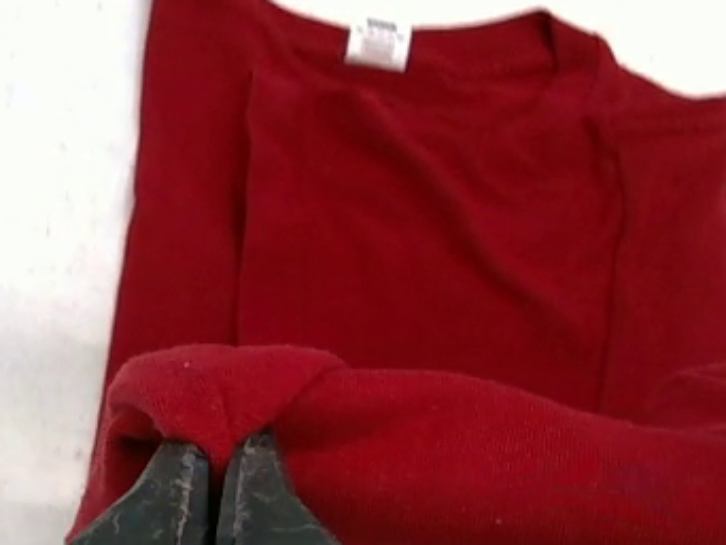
**What depth would a depth sensor at the camera report for point <383, 270>?
a) 0.326 meters b) 0.497 meters**
a

**Please tell me the depth of point <158, 283> as seen from the camera.
a) 1.210 meters b) 0.478 meters c) 0.301 meters d) 0.761 meters**
c

**Please estimate how far point <158, 283> lies from point <281, 285>.
a) 0.045 meters b) 0.076 meters c) 0.027 meters**
a

